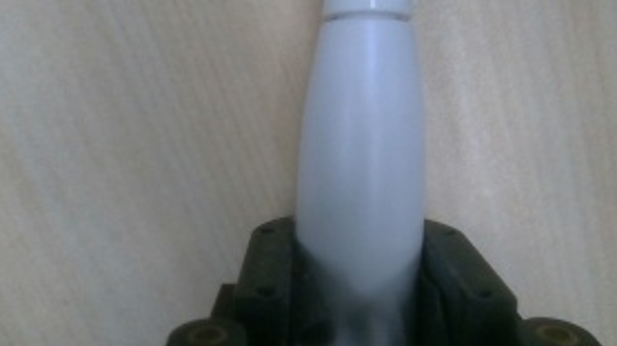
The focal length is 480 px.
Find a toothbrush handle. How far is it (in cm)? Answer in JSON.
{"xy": [365, 145], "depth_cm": 7.6}
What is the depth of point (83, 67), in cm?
10.0
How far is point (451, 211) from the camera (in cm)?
11.0
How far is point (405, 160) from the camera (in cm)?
7.7
